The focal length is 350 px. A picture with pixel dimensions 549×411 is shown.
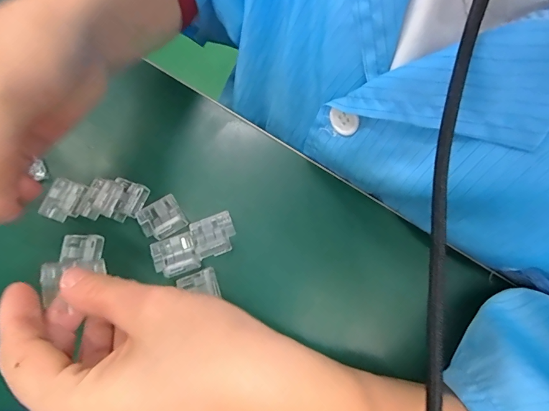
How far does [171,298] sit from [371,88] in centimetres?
13.8

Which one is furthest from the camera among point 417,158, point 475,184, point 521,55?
point 417,158

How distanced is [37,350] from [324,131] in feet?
0.589

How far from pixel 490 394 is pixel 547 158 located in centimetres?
10.2

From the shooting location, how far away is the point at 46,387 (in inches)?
4.76

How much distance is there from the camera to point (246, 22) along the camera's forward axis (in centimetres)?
22.8

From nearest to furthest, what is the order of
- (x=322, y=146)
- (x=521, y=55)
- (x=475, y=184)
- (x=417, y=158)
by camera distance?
(x=521, y=55) → (x=475, y=184) → (x=417, y=158) → (x=322, y=146)

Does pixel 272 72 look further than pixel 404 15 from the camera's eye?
Yes

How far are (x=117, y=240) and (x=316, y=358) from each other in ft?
0.544

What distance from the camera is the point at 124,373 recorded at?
0.123 meters

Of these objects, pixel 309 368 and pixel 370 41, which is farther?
pixel 370 41

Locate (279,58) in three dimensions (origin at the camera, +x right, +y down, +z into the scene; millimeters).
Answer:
(3, -97, 228)

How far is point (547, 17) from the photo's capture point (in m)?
0.126

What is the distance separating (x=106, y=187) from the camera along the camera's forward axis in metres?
0.235

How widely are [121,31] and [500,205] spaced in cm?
22.1

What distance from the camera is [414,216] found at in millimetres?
217

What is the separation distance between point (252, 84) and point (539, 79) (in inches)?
7.13

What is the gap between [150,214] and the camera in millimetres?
243

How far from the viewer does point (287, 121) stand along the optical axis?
262 mm

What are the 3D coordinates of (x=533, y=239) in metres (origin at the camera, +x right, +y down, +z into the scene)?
(0.124, 0.016, 0.164)

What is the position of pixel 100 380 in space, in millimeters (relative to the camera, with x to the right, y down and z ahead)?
(-60, 60, 121)

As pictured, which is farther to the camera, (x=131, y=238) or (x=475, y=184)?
(x=131, y=238)

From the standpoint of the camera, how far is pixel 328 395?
5.32 inches
